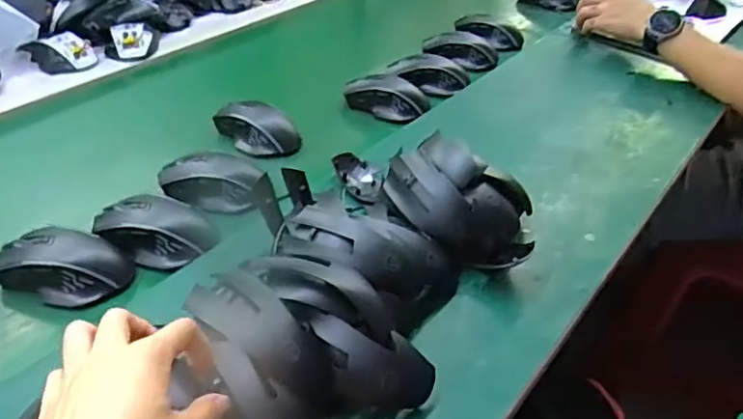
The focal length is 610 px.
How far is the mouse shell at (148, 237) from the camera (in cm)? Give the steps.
Edge pixels: (92, 232), (219, 232)
True size ~ 12.1 cm
Size in pixels = 219 - 92 = 127 px
Distance from the camera = focal length * true size / size in pixels = 610 * 12.1 / 127 = 58.1 cm
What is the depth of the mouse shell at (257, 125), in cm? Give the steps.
Edge pixels: (216, 129), (297, 129)
True size ~ 9.7 cm
Size in pixels = 297 - 216 = 81 px
Distance from the camera = focal length * true size / size in pixels = 610 * 9.7 / 81 = 73.0 cm
